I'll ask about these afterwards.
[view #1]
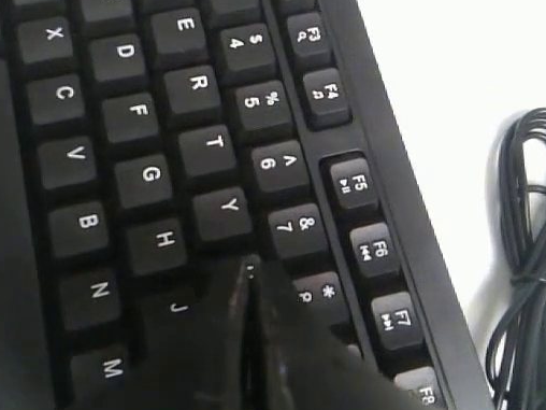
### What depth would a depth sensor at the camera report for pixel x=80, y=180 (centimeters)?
14.0 centimetres

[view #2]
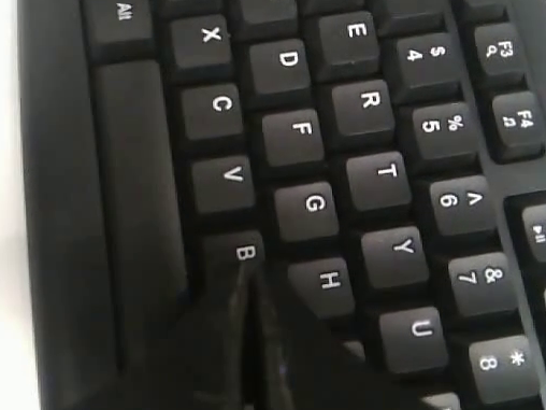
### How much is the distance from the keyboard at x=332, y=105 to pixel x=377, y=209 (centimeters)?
2.8 centimetres

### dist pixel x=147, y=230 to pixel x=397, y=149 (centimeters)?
6.5 centimetres

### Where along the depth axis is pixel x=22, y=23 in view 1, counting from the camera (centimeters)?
14.8 centimetres

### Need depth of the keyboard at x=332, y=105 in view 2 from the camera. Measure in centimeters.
13.3 centimetres

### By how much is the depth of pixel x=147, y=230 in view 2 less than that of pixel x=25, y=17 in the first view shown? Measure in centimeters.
2.4 centimetres

